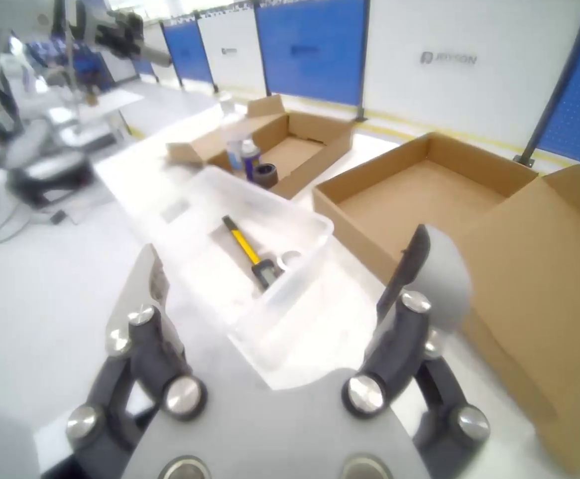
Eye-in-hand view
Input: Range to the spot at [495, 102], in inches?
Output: Maybe 66.8 inches.
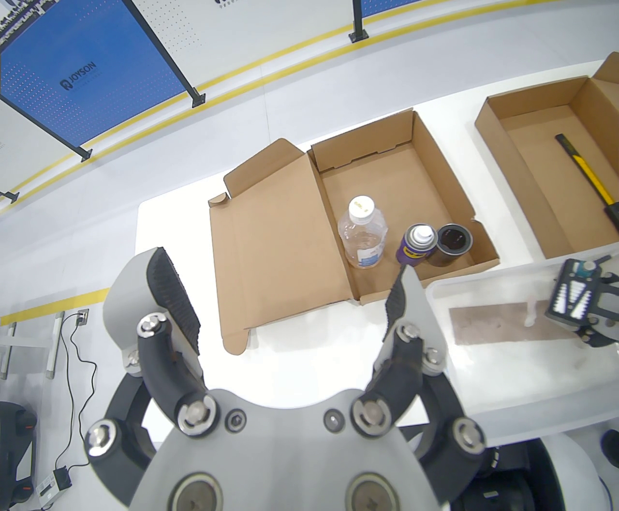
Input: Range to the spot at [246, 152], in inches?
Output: Maybe 67.1 inches.
